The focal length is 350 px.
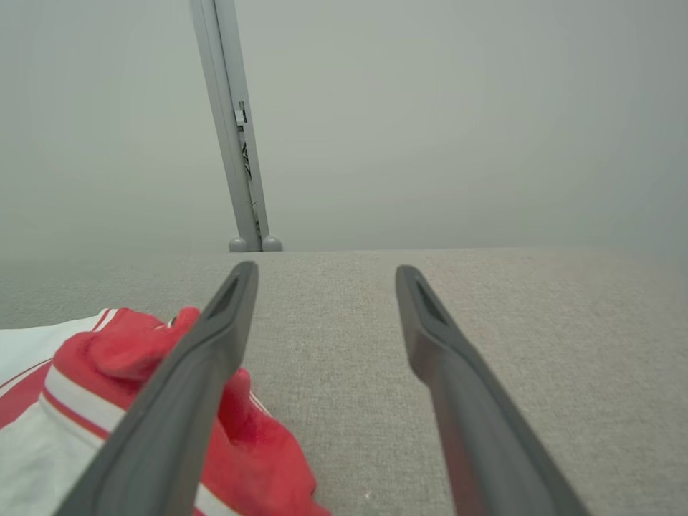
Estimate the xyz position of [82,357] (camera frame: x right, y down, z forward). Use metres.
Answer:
(-0.105, 0.040, 0.134)

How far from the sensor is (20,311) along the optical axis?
0.319 m

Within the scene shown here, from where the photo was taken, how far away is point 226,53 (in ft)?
1.775

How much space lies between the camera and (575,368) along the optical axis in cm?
24.5

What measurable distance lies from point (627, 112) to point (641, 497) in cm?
59.7

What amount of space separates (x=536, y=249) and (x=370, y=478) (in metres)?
0.325

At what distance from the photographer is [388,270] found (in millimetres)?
363

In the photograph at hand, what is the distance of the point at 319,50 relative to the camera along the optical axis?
20.90 inches

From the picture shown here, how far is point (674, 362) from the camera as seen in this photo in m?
0.247

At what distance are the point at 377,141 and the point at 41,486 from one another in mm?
579

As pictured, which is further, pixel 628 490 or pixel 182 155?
pixel 182 155

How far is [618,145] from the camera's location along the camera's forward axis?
580mm

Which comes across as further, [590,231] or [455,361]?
[590,231]

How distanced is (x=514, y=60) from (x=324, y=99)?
295mm

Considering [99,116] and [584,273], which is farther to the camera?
[99,116]

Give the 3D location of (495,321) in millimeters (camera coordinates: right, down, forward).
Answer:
(122, 51, 288)

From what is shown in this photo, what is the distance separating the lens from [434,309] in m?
0.090
